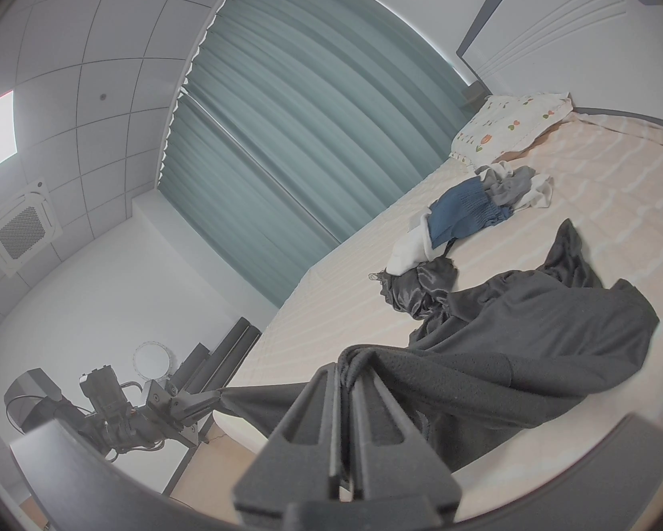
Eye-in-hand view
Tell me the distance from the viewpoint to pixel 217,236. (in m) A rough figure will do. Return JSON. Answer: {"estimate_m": 2.7}
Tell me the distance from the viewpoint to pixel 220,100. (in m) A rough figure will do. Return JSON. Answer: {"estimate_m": 1.6}
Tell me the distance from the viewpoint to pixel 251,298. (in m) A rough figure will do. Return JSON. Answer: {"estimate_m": 2.9}
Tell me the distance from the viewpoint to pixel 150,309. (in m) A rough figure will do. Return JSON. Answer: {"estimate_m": 2.2}
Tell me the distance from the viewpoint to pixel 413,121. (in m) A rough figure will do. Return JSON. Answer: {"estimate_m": 1.3}
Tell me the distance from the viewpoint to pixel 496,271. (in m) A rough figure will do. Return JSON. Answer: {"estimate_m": 0.3}
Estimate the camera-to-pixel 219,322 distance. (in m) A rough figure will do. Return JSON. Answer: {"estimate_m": 2.7}
